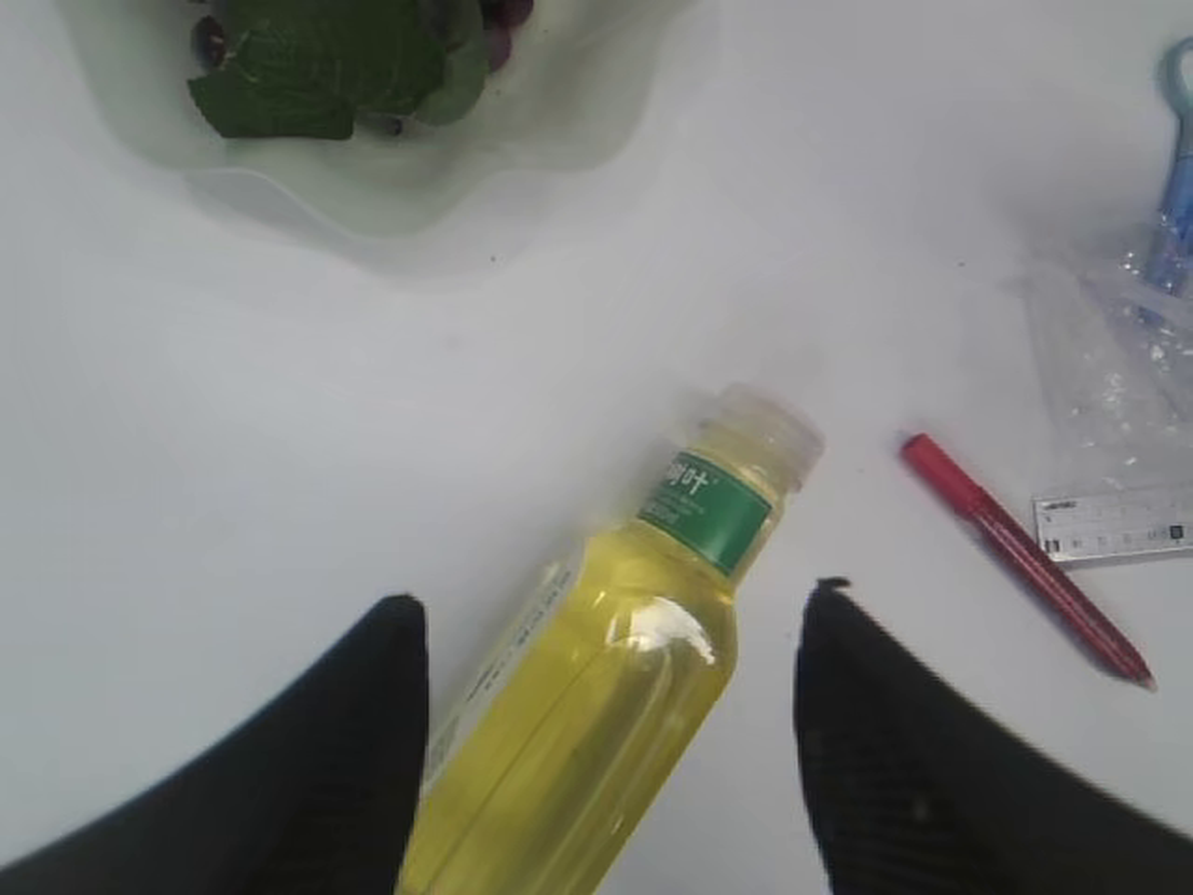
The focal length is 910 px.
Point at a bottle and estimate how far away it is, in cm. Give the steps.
Pixel: (578, 716)
Opposite edges: (525, 609), (700, 720)
Span in pixels = sqrt((700 - 525)^2 + (720 - 609)^2) = 207 px
Real span: about 6.5 cm
Depth = focal length * real span / span in pixels = 910 * 6.5 / 207 = 28.6 cm
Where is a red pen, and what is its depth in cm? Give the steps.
Pixel: (1009, 541)
Opposite edges: (909, 440), (1153, 689)
Span in pixels = sqrt((1153 - 909)^2 + (689 - 440)^2) = 349 px
Real span: about 13.5 cm
Depth = focal length * real span / span in pixels = 910 * 13.5 / 349 = 35.2 cm
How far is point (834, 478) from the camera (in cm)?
35.1
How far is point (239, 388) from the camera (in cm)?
32.2
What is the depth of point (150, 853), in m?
0.066
